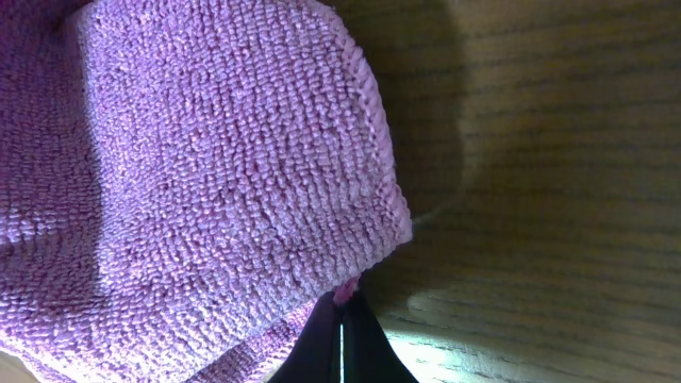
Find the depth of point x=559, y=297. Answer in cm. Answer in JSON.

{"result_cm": 7.5}

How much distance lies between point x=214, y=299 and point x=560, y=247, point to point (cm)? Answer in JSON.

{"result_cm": 7.4}

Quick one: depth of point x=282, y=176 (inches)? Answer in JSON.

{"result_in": 2.8}

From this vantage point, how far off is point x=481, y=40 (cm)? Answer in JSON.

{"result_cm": 6.9}

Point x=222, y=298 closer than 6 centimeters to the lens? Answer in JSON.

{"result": false}

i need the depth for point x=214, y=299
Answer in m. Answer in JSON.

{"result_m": 0.074}

